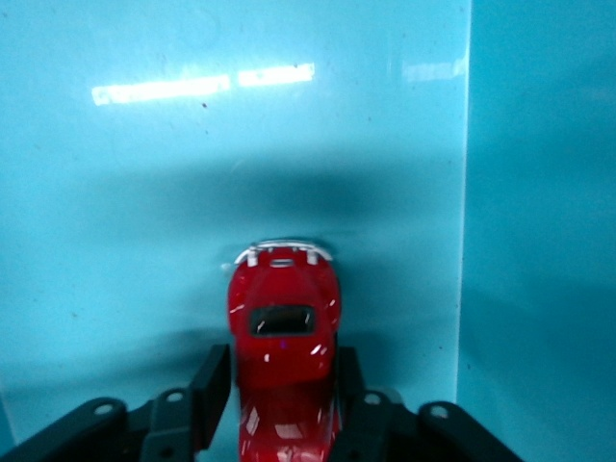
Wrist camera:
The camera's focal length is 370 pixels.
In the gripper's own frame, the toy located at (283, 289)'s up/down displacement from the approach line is 4.0cm up.
